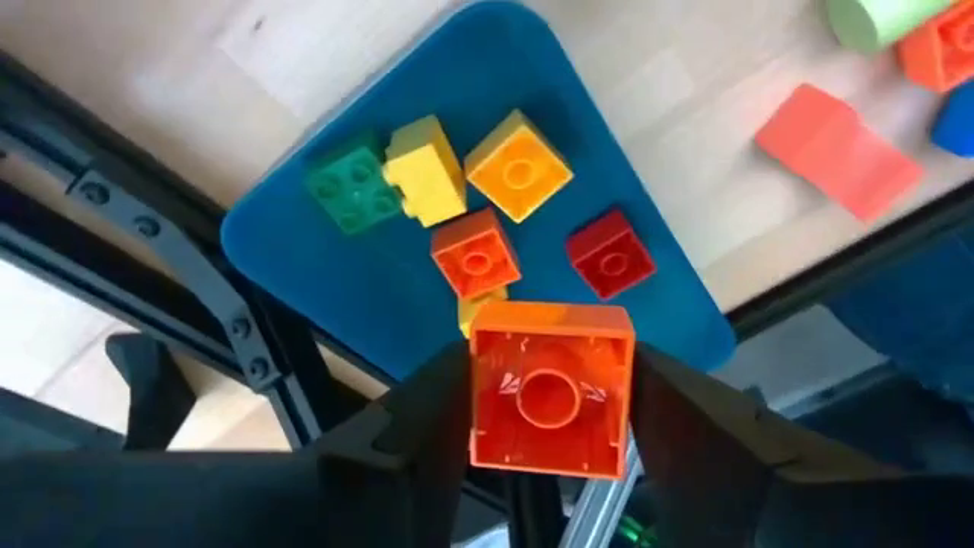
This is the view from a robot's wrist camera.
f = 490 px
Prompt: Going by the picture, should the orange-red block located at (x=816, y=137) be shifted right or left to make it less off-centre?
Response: Left

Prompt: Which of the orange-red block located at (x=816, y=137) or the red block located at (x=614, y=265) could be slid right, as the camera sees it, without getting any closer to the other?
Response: The orange-red block

